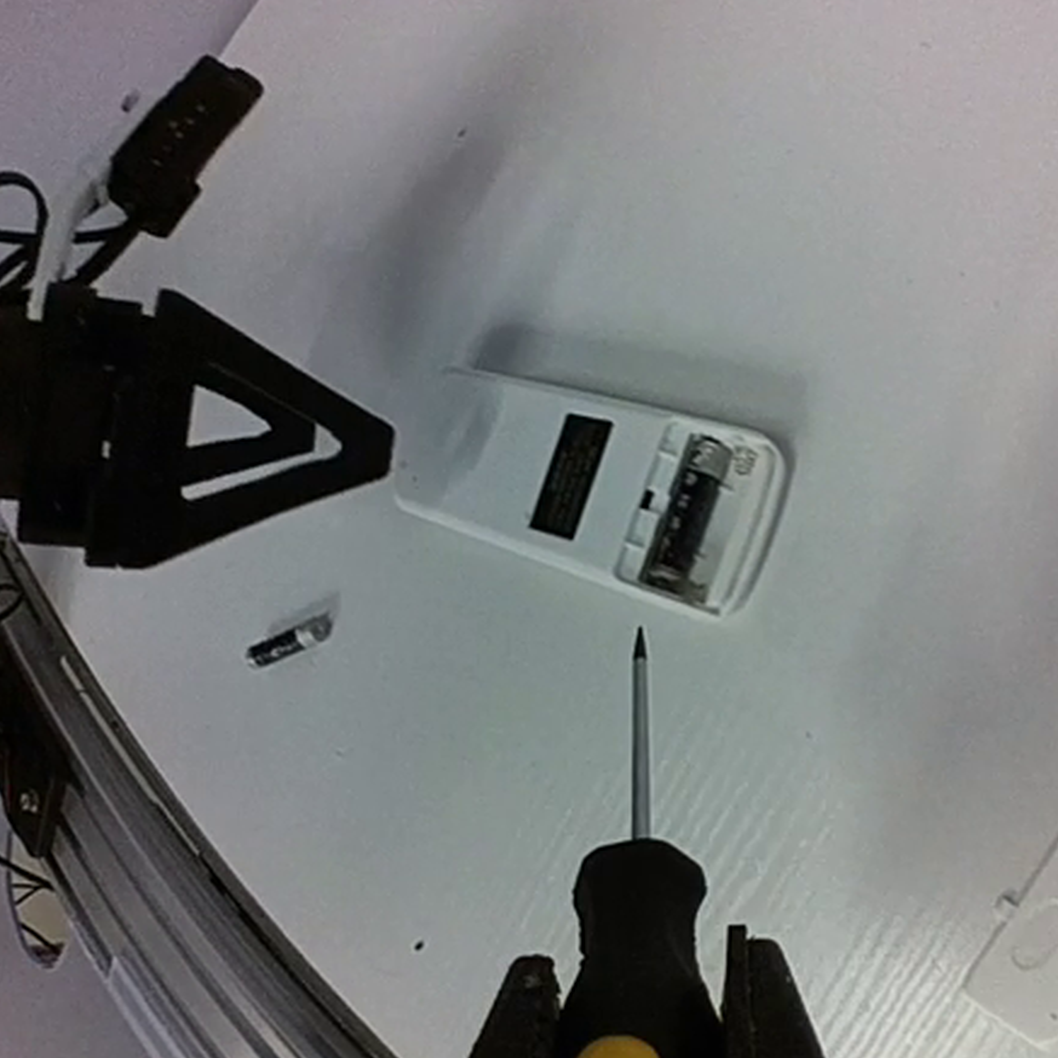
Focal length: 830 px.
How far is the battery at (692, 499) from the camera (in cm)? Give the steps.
Physical size ≈ 4.4 cm
Edges: (667, 589), (710, 440)
Apparent size = √((710 - 667)² + (589 - 440)²) = 155 px
Distance = focal length × physical size / apparent size = 830 × 4.4 / 155 = 23.6 cm
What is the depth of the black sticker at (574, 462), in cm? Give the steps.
Physical size ≈ 3.6 cm
Edges: (550, 534), (590, 420)
Apparent size = √((590 - 550)² + (534 - 420)²) = 121 px
Distance = focal length × physical size / apparent size = 830 × 3.6 / 121 = 24.7 cm
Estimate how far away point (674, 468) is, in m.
0.234
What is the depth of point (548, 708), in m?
0.257
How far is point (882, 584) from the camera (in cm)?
21.7
